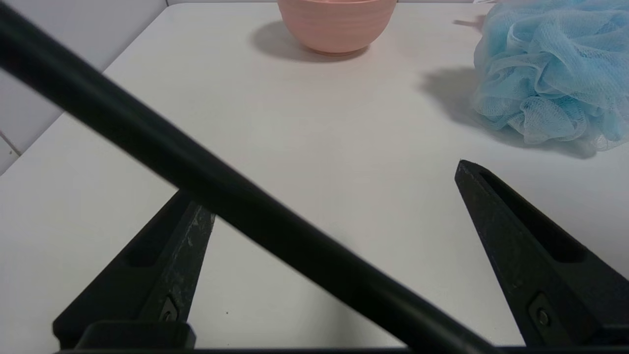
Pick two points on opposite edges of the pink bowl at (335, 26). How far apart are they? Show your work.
Actual size ≈ 11.3 cm
Edges: (287, 27), (385, 27)
Size in pixels = 385 - 287 = 98 px
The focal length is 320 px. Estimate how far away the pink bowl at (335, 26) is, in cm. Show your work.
Depth = focal length × actual size / size in pixels = 320 × 11.3 / 98 = 36.9 cm
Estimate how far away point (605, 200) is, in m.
0.23
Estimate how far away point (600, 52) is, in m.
0.23
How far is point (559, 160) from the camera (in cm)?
26.0
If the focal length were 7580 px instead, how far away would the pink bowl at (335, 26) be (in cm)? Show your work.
Depth = focal length × actual size / size in pixels = 7580 × 11.3 / 98 = 874.0 cm
